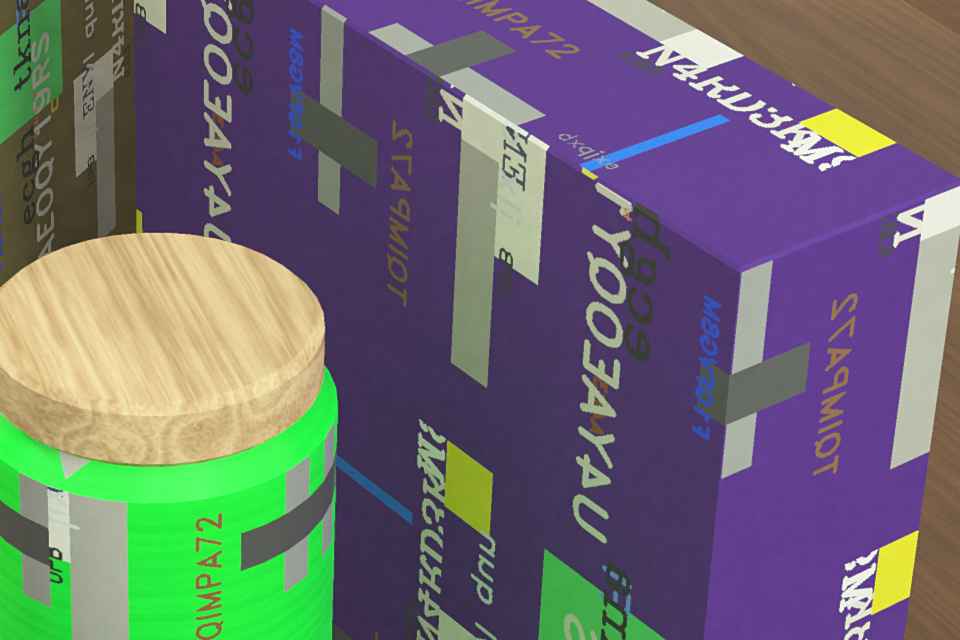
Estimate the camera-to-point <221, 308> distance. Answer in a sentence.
Point <221, 308> sits about 657 millimetres away.

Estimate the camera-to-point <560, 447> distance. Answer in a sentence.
Point <560, 447> sits about 694 millimetres away.

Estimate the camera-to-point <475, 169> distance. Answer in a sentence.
Point <475, 169> sits about 688 millimetres away.

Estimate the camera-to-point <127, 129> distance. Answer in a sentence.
Point <127, 129> sits about 940 millimetres away.

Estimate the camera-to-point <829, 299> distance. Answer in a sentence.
Point <829, 299> sits about 650 millimetres away.

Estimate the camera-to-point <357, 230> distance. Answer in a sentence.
Point <357, 230> sits about 731 millimetres away.

